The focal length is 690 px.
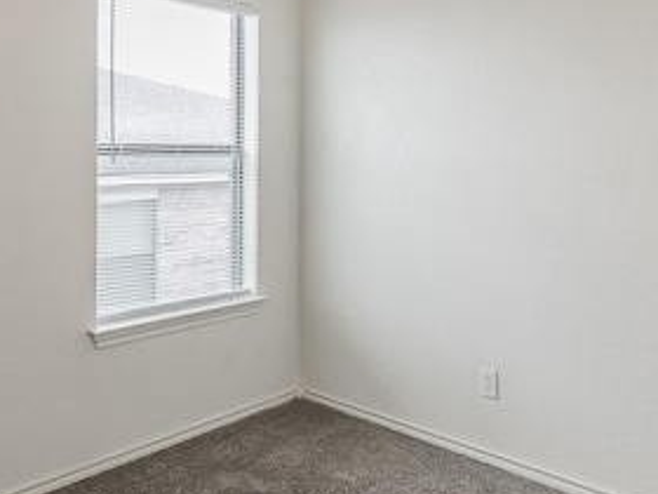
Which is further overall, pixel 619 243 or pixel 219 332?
pixel 219 332

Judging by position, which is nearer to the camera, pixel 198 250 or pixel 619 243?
pixel 619 243

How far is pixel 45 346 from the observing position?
2.79 metres

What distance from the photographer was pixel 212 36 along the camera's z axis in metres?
3.34

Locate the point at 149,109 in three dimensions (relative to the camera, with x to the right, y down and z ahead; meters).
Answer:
(-0.84, -0.64, 3.10)

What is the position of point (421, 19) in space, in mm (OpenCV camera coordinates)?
(438, -1085, 3175)

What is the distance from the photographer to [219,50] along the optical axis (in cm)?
339

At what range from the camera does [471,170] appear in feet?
10.2

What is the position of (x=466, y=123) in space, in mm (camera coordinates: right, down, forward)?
(618, -569, 3089)

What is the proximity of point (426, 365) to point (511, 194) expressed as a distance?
94cm

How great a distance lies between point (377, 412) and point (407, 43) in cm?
185

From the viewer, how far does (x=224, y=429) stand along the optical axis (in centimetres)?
349

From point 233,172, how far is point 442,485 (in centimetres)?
176

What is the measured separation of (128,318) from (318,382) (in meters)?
1.21

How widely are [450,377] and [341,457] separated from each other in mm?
611

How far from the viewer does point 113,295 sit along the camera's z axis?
3.08 metres

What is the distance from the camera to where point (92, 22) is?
2.76 metres

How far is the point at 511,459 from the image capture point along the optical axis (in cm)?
313

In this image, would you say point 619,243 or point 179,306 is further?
point 179,306

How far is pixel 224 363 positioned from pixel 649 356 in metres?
1.92

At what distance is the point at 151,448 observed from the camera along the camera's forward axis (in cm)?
322
